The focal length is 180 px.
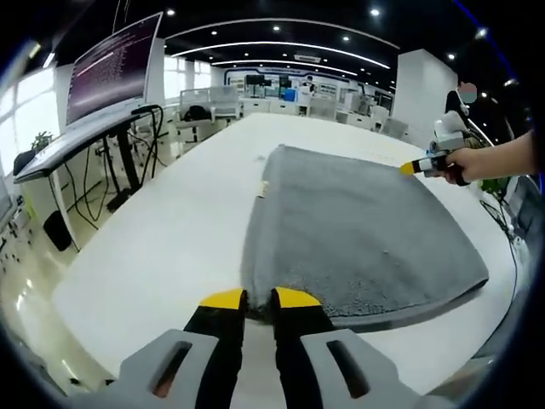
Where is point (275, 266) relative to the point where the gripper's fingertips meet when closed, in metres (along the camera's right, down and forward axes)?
(0.009, -0.004, 0.013)

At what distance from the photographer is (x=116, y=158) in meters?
2.03

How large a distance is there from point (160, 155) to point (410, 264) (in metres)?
3.20

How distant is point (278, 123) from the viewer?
0.69 m

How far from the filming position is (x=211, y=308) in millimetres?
81

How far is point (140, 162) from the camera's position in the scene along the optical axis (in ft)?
7.38

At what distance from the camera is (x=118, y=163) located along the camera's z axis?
2076 mm

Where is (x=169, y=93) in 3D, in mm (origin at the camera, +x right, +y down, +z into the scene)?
(-2730, -3182, 3759)

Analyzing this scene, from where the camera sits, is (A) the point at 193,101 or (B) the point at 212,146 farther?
(A) the point at 193,101

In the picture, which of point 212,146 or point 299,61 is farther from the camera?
point 299,61

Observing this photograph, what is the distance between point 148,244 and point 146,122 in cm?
322.5

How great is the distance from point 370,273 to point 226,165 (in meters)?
0.28

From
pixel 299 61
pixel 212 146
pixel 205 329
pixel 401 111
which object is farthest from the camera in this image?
pixel 299 61

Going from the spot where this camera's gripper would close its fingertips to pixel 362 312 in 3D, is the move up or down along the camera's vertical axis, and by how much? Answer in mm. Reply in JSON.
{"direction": "down", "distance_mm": 31}

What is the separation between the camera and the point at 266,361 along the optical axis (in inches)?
3.29

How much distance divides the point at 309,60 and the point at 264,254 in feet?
23.20

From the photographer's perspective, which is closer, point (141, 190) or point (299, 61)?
point (141, 190)

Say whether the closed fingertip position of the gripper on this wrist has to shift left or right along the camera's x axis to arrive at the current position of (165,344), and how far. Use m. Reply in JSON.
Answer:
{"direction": "left", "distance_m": 0.037}

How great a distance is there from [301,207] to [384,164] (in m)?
0.37

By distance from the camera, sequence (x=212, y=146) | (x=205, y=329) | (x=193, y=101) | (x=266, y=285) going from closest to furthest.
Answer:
(x=205, y=329), (x=266, y=285), (x=212, y=146), (x=193, y=101)

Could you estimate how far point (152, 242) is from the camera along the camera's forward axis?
15.7 centimetres

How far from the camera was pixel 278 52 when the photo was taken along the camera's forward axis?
4476 mm

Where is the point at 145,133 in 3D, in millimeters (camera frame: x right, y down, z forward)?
(-1936, -1177, 2224)

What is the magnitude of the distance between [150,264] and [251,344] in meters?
0.11

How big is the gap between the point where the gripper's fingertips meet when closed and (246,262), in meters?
0.03

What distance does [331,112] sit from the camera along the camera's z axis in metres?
2.40

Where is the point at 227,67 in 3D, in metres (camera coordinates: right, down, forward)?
(-1.456, -5.210, 5.158)
